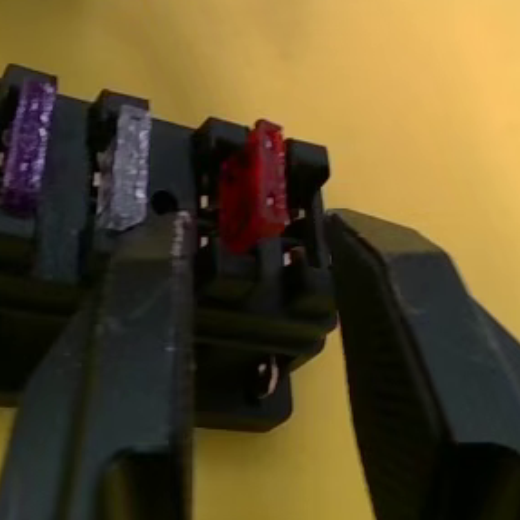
Reading this photo right to left, which comes first, the red fuse near (252, 183) or the purple fuse near (26, 138)? -> the red fuse
Moving from the red fuse near (252, 183) to the purple fuse near (26, 138), does the horizontal pixel coordinate increase? -> no
